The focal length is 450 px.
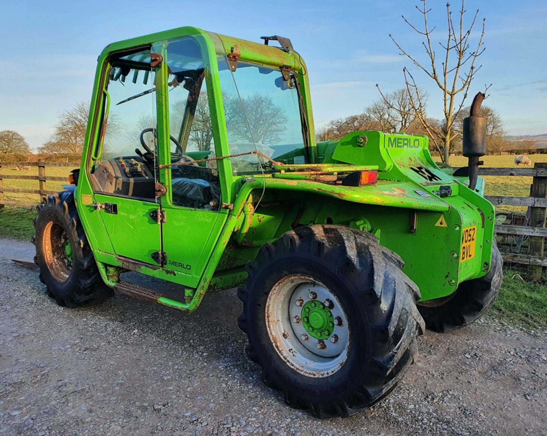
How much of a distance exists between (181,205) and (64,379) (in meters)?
1.58

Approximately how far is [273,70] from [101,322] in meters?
2.99

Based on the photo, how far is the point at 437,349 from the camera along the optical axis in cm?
389

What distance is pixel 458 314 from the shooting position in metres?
4.07

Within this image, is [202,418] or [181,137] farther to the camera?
[181,137]

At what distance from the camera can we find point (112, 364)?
3676 millimetres

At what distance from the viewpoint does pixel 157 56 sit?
12.0 ft

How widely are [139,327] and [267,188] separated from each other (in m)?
2.20

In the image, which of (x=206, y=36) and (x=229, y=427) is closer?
(x=229, y=427)

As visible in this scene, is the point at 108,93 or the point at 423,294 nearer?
the point at 423,294

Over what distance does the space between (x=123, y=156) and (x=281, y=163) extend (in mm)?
1649

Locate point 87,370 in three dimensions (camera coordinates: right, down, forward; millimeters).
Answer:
(-1463, 1198, 3586)

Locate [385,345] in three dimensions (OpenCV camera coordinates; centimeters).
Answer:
(64, 73, 261)

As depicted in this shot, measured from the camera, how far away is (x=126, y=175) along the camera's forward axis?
14.3ft

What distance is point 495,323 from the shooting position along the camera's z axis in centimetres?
448

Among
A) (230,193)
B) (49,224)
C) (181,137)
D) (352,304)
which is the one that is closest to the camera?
(352,304)

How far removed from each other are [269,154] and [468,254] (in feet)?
5.83

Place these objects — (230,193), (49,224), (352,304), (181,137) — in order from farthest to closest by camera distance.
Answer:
(49,224) > (181,137) > (230,193) > (352,304)

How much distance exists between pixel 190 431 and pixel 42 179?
1099cm

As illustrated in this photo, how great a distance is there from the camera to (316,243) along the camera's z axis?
287cm

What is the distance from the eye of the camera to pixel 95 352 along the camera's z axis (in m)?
3.91

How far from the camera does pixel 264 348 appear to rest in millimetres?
3174

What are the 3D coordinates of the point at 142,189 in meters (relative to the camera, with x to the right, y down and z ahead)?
(-1.21, -0.27, 4.20)
